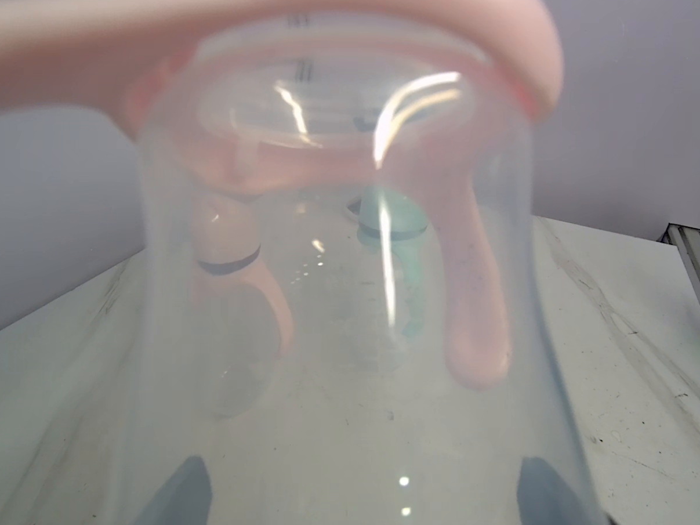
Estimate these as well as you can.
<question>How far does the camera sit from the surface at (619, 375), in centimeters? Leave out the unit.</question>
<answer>39.0</answer>
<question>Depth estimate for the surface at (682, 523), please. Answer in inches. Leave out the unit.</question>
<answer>11.1</answer>
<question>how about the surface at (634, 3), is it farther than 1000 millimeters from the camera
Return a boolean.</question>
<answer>False</answer>
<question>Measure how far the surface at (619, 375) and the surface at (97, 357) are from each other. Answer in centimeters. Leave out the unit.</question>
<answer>52.9</answer>
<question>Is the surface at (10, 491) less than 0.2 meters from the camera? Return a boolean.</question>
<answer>False</answer>
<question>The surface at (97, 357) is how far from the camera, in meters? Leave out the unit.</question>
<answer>0.409</answer>
